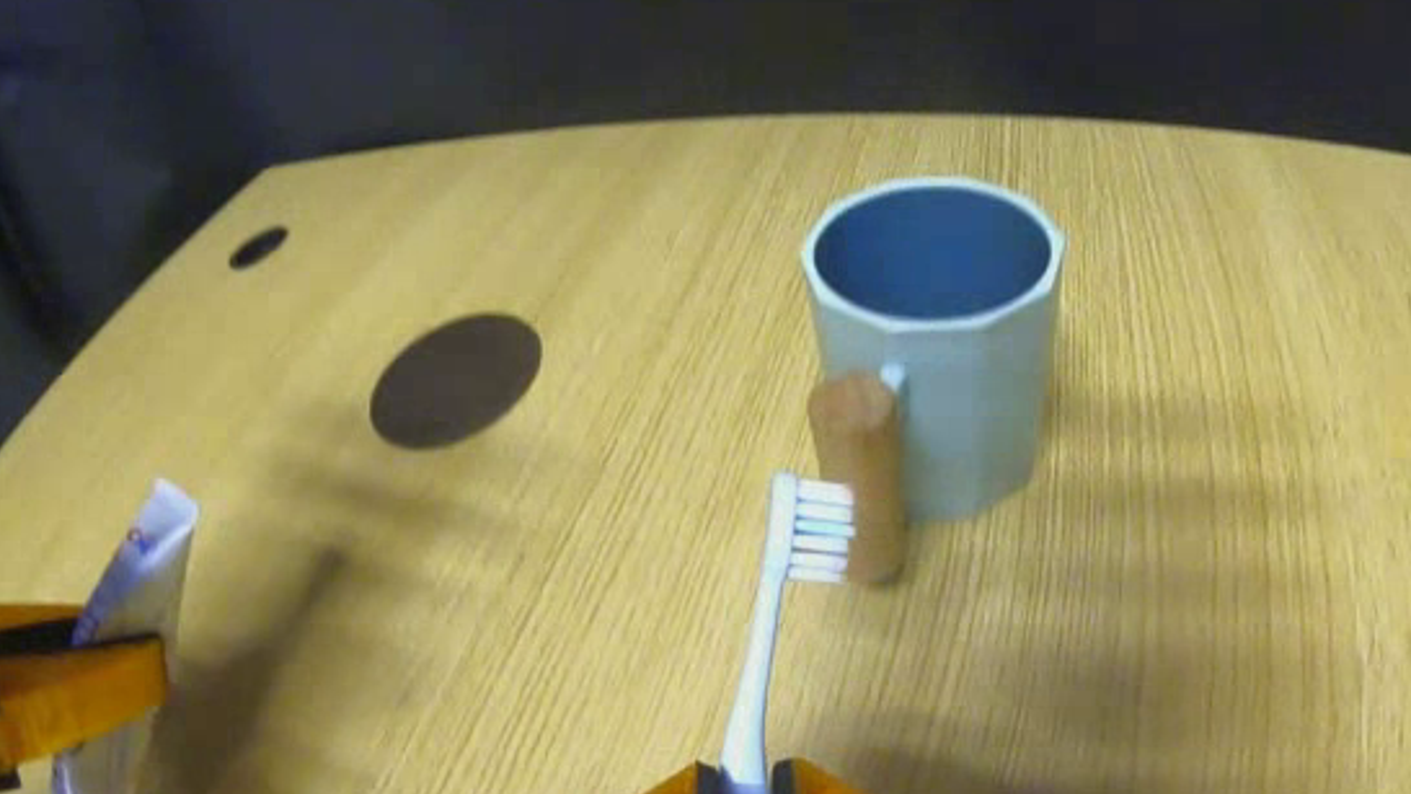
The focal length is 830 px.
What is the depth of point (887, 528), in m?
0.256
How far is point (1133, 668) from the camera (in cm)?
23.5
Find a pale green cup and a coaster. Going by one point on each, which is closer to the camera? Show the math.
Pale green cup: pixel (936, 340), depth ≈ 21.5 cm
Coaster: pixel (456, 378), depth ≈ 41.7 cm
Compare the depths: 21.5 < 41.7
Closer to the camera: pale green cup
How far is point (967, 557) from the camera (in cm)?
28.0
